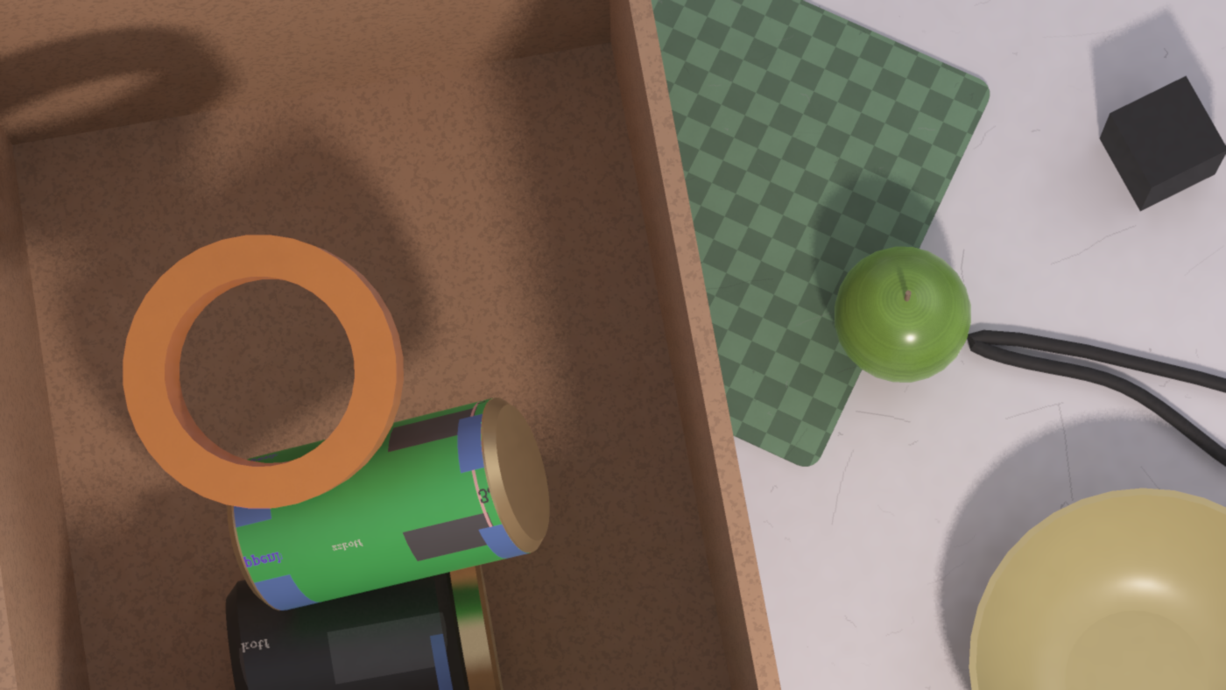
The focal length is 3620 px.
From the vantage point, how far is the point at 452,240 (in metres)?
1.669

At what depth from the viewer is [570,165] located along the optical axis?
167.7 cm

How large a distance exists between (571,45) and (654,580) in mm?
254

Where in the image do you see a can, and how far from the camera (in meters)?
(402, 510), 1.483 meters

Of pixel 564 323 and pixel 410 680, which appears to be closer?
pixel 410 680

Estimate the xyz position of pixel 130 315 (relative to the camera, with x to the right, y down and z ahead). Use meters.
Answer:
(-0.221, -0.013, 1.662)

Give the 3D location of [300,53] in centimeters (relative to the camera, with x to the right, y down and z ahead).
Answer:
(-14.1, -13.1, 163.0)

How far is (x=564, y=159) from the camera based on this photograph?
167.8cm

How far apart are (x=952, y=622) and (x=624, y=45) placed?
0.301 m

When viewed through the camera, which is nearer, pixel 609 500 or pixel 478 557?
pixel 478 557

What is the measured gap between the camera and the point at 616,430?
64.84 inches

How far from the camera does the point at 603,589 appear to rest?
1629mm

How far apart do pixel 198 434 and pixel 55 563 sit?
0.467 feet

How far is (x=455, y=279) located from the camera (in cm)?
166.5

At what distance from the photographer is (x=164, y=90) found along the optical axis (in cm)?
164.6

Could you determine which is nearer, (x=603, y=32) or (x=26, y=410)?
(x=26, y=410)

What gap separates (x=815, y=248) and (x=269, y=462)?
0.298 m

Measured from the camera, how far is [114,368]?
165.6 cm
